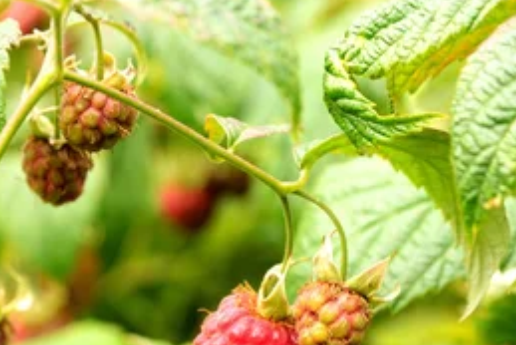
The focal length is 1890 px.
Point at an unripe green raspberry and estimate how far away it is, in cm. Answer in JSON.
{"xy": [96, 114], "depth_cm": 30.6}
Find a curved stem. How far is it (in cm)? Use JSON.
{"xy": [335, 226], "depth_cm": 31.4}
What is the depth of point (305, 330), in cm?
30.3
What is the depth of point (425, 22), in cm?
30.1
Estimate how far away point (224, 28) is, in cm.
27.3
